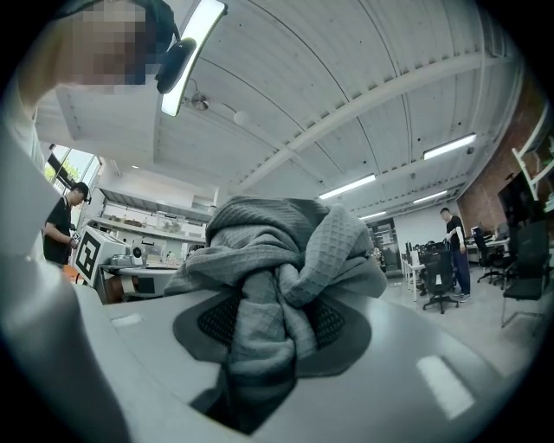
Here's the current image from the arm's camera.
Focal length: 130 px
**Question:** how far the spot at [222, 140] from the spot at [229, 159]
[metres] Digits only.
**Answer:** 0.45

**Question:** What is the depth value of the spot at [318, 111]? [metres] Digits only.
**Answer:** 1.37

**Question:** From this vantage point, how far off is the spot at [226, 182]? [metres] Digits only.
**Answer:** 2.80

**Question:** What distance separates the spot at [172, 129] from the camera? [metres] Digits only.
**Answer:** 1.43

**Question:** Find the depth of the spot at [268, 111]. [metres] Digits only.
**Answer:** 1.40

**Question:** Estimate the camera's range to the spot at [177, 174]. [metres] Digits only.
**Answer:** 2.16

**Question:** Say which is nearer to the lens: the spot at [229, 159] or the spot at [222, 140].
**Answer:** spot at [222, 140]

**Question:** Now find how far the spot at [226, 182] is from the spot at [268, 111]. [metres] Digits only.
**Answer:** 1.82

